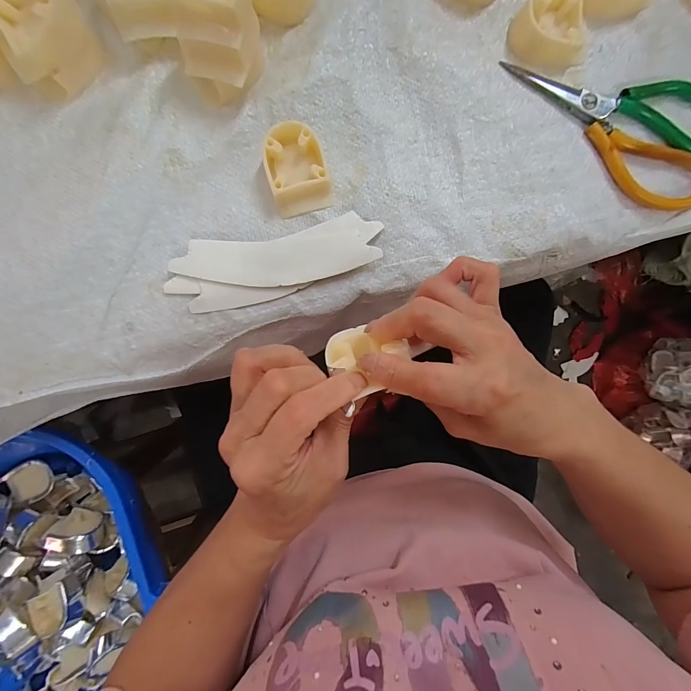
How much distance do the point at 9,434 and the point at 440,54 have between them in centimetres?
48.1

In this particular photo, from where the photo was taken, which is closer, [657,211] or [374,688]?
[374,688]

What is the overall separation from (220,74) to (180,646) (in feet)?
1.251

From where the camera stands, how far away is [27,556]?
0.410 metres

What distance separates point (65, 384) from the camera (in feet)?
0.844

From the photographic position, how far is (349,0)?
26.9cm

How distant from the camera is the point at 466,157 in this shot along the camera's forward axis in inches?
10.81

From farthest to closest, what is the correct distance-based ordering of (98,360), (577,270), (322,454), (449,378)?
(577,270) > (98,360) > (322,454) > (449,378)

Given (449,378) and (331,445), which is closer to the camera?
(449,378)

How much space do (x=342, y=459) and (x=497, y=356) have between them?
3.88 inches

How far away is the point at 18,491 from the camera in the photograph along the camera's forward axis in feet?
1.377

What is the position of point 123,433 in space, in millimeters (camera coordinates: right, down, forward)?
(-627, 248, 957)

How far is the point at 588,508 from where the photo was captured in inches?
9.52

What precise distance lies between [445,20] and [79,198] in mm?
320

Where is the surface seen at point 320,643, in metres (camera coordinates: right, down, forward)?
(-0.013, 0.160, 0.182)

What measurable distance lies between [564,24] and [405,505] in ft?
1.336

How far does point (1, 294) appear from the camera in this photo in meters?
0.243

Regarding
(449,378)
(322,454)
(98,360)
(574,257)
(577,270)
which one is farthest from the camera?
(577,270)

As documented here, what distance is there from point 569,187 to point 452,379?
0.233 m

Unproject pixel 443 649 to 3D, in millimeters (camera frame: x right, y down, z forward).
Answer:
(51, 157, 175)

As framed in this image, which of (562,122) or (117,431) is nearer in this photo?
(562,122)

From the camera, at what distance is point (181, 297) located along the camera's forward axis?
0.262m

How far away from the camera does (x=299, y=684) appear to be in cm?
16.7
